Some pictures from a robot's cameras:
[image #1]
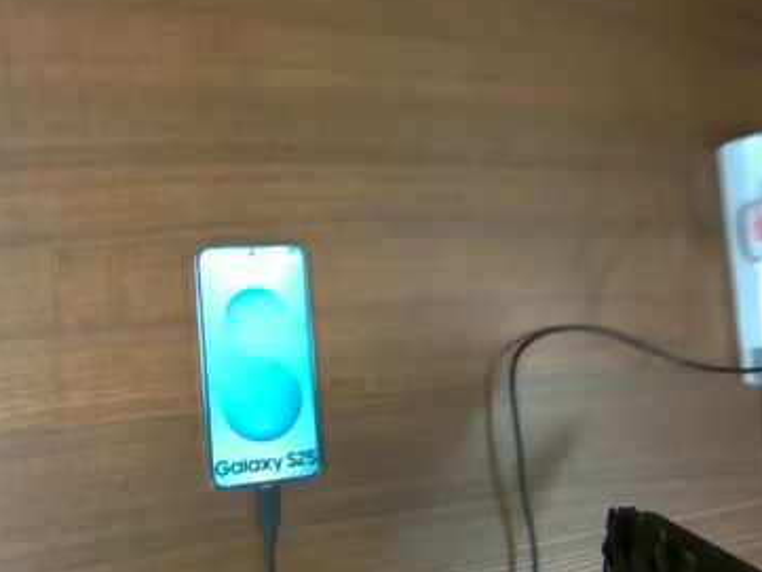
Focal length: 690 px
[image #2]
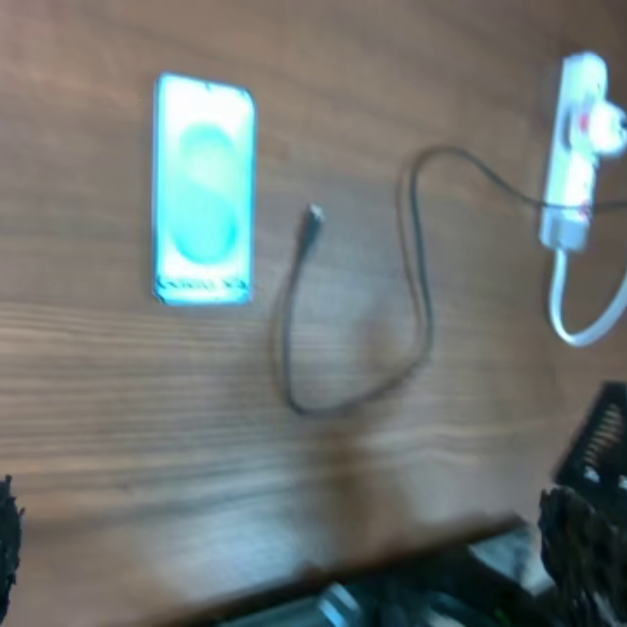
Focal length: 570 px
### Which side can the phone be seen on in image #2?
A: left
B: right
A: left

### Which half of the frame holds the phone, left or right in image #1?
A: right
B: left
B: left

